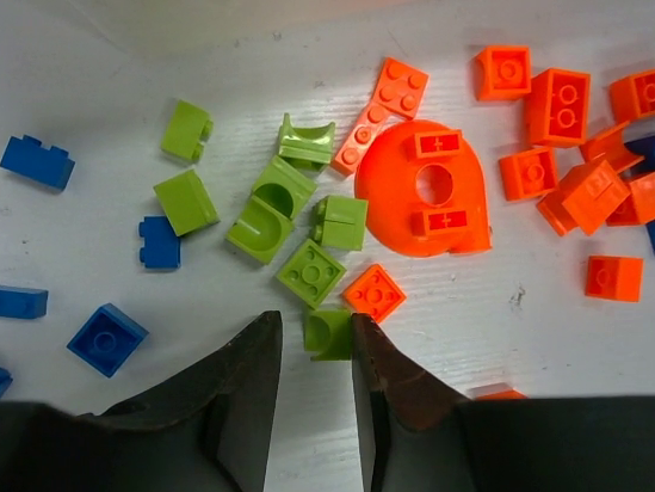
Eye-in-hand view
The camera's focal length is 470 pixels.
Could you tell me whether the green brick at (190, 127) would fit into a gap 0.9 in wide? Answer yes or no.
yes
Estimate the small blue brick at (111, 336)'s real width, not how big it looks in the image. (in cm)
The estimated width of the small blue brick at (111, 336) is 1.5 cm.
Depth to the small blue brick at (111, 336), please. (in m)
Along the camera's viewing axis, the small blue brick at (111, 336) is 0.138 m out.
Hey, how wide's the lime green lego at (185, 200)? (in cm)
The lime green lego at (185, 200) is approximately 1.3 cm in width.
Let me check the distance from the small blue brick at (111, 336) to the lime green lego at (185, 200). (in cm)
Measured point to point, the small blue brick at (111, 336) and the lime green lego at (185, 200) are 4.6 cm apart.
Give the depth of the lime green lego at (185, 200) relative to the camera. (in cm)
From the viewpoint of this photo, the lime green lego at (185, 200) is 13.5 cm away.
